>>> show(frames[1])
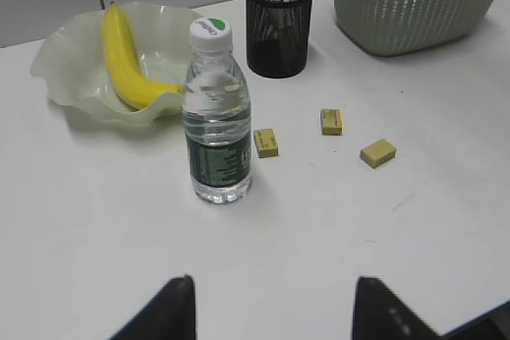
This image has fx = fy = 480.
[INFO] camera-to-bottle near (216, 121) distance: 38 cm.
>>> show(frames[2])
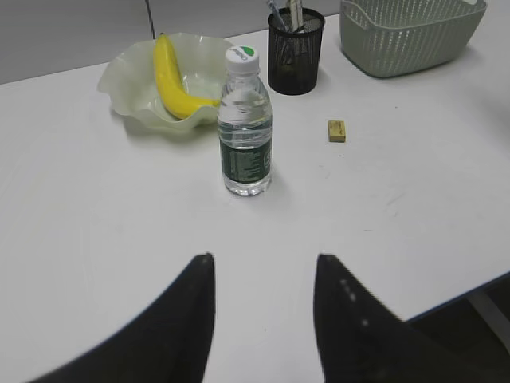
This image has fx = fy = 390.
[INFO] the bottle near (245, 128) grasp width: 5 cm.
